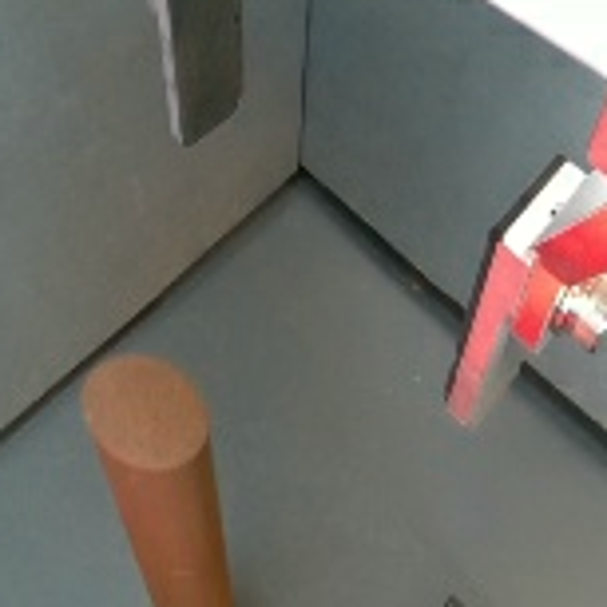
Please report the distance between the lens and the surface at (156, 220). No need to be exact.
0.36 meters

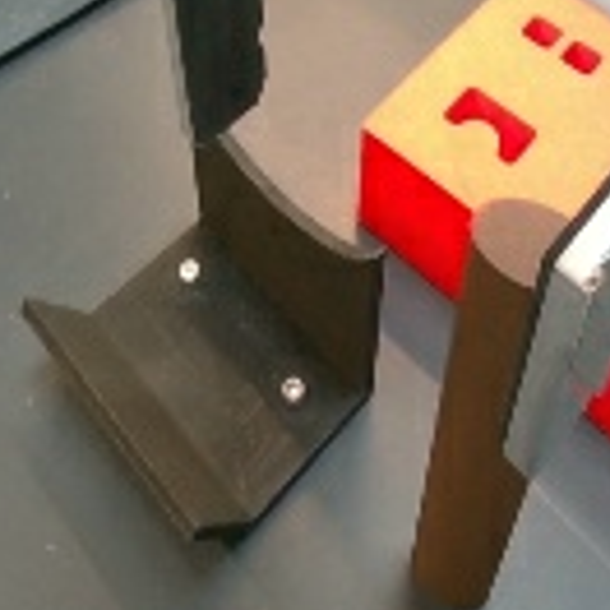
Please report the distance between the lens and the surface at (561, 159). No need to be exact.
0.35 meters

